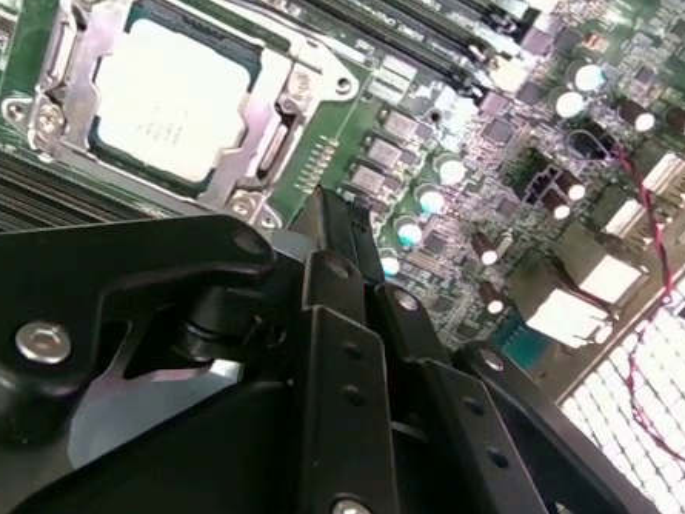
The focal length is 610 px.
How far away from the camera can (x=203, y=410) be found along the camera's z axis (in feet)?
0.255

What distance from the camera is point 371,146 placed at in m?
0.202

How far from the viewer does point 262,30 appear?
186 mm

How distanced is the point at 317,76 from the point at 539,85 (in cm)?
7.2

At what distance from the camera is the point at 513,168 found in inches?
8.50

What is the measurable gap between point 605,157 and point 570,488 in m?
0.127

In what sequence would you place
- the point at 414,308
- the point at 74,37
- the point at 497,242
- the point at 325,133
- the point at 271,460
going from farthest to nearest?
the point at 497,242 → the point at 325,133 → the point at 74,37 → the point at 414,308 → the point at 271,460

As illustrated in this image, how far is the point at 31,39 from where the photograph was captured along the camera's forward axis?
0.184 m

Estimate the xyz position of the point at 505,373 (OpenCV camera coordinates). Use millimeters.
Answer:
(31, 22, 118)

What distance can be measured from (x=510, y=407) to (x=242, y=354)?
0.048 m

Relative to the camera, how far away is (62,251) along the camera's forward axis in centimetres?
8.3

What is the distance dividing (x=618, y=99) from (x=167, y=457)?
19.1 centimetres

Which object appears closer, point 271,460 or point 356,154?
point 271,460

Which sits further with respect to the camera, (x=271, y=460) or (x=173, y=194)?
(x=173, y=194)

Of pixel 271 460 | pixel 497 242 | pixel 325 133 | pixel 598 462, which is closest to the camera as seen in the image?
pixel 271 460

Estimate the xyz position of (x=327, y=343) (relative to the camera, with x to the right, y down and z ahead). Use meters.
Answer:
(-0.002, 0.013, 0.090)

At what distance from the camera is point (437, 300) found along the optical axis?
241mm

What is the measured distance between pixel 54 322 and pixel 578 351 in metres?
0.194

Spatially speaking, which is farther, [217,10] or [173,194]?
[173,194]

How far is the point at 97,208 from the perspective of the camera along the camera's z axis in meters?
0.210

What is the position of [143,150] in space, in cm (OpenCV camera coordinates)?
(-6.5, -3.5, 19.6)

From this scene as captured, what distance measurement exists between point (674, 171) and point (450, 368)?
141mm

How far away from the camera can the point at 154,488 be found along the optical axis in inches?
2.49
